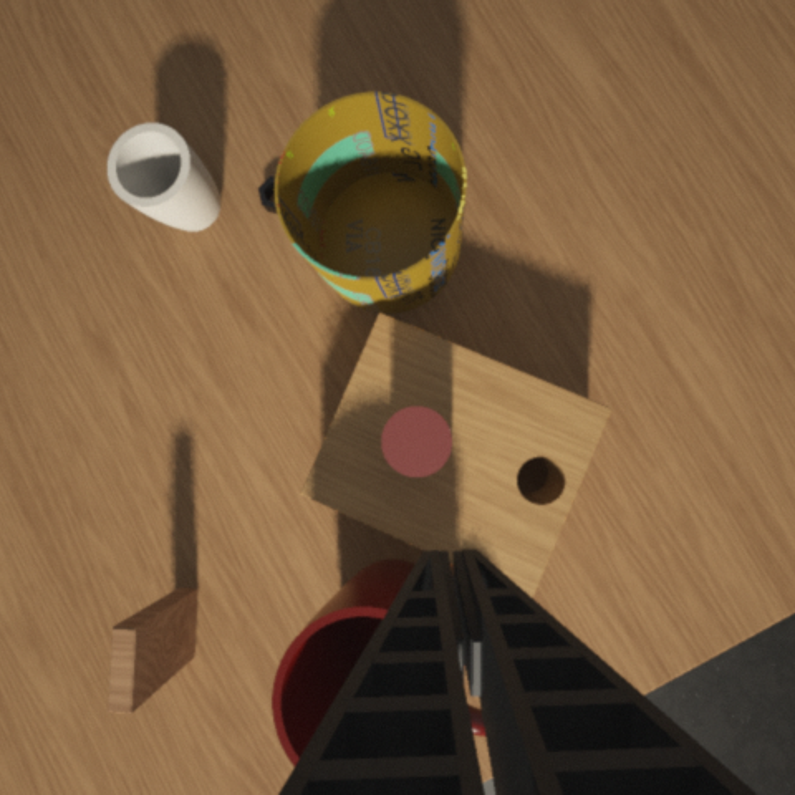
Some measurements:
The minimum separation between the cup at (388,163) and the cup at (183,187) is 0.062 m.
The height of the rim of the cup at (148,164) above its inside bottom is 0.041 m.
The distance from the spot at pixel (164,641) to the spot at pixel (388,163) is 0.302 m.
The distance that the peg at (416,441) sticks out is 0.033 m.
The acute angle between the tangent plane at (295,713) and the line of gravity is 2°.
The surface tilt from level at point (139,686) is 88°.
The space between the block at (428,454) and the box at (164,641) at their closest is 0.101 m.
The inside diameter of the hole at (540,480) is 0.025 m.
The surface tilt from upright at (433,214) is 90°.
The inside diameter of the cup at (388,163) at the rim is 0.090 m.
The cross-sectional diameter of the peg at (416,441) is 0.032 m.
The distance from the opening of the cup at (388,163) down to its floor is 0.068 m.
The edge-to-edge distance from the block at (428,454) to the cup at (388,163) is 0.008 m.
